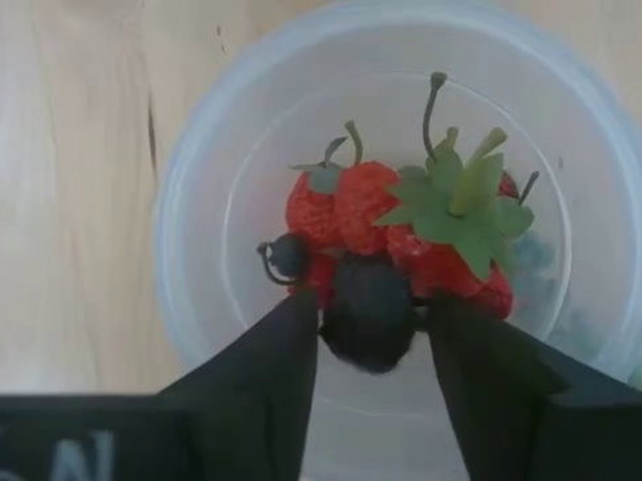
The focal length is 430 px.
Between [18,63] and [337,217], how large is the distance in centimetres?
16.6

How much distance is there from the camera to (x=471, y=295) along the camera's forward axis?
106 mm

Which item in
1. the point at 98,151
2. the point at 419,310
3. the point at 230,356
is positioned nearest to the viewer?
the point at 230,356

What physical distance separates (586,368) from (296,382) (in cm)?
4.5

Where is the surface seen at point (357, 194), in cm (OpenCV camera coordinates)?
(1.0, -1.2, 11.6)

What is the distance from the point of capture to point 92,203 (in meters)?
0.183

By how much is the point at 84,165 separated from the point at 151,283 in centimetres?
5.8

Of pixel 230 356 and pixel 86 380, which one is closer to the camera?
pixel 230 356

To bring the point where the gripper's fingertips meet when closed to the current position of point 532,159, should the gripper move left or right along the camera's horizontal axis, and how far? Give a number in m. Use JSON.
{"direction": "right", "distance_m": 0.068}

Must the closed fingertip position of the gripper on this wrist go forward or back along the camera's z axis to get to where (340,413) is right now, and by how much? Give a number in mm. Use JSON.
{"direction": "forward", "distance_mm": 60}

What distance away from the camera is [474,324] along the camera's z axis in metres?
0.080

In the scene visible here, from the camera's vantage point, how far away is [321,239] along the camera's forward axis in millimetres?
123

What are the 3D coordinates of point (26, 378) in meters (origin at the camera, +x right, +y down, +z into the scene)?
(-0.123, 0.058, 0.184)

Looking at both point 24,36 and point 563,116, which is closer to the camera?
point 563,116

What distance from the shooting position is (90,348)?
0.181 metres

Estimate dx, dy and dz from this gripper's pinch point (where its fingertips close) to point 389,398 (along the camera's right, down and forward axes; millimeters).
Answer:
(12, 43, 58)

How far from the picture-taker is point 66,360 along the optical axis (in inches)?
7.18

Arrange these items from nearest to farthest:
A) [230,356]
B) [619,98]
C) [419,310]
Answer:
[230,356]
[419,310]
[619,98]

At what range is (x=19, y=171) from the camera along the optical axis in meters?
0.187

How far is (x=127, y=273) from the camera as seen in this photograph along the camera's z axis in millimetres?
181

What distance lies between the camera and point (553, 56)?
0.541 ft

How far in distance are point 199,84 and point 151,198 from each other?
0.167ft

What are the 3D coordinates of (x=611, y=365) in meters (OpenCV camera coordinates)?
(0.105, 0.045, 0.151)

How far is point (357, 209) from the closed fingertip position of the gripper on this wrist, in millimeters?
28

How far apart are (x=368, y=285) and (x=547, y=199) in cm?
9.9

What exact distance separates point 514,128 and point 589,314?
3.01 inches
